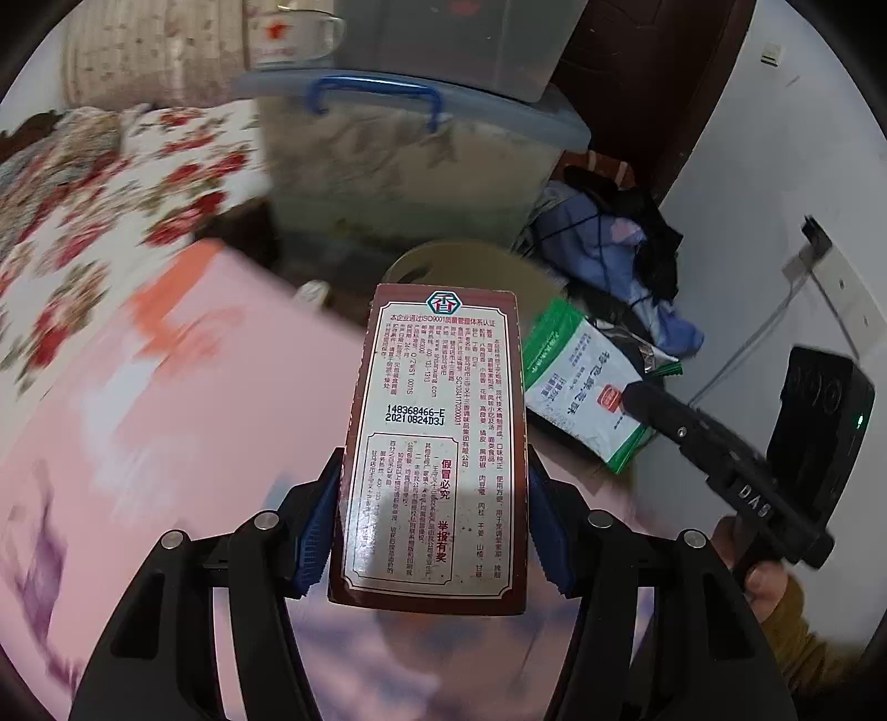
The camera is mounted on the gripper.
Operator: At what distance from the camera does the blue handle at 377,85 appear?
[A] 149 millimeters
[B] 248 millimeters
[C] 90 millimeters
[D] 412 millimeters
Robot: [B]
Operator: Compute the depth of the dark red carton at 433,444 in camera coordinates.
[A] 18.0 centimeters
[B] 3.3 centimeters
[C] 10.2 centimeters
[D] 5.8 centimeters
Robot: [C]
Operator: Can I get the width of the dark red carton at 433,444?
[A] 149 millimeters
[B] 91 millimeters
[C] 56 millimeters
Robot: [C]
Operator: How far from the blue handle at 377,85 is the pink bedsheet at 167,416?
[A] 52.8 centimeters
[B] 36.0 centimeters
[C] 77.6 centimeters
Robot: [B]
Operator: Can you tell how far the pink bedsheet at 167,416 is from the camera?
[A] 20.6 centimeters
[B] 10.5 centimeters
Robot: [A]
